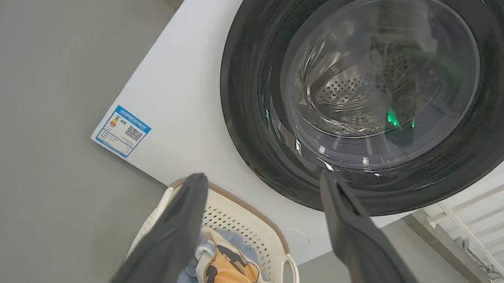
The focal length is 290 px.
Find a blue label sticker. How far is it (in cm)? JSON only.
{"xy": [124, 129], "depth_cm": 51.5}
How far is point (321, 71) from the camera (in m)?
0.475
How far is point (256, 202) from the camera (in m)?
0.615
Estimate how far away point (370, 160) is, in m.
0.543
